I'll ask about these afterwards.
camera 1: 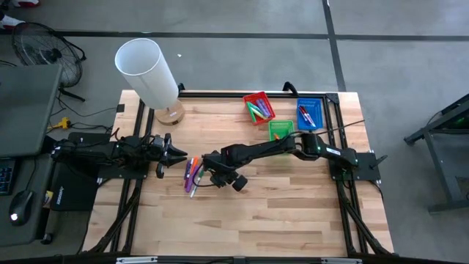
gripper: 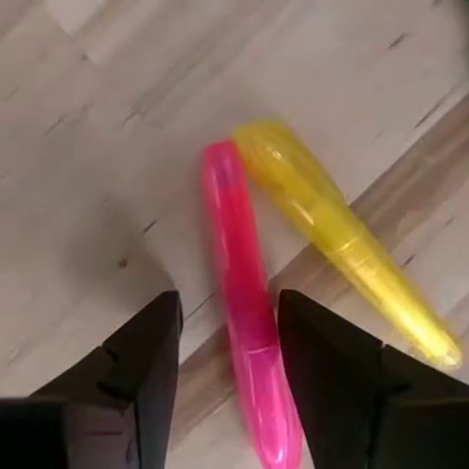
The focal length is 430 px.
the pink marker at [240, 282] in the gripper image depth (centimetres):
10.5
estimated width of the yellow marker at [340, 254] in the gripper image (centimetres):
1.3
